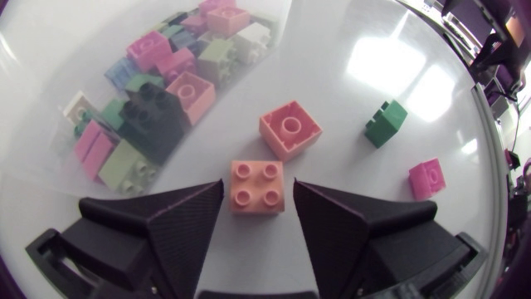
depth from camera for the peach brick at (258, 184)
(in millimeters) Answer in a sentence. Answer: The peach brick at (258, 184) appears at a camera distance of 101 mm.
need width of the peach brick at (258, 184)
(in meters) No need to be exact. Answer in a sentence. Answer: The estimated width of the peach brick at (258, 184) is 0.03 m.
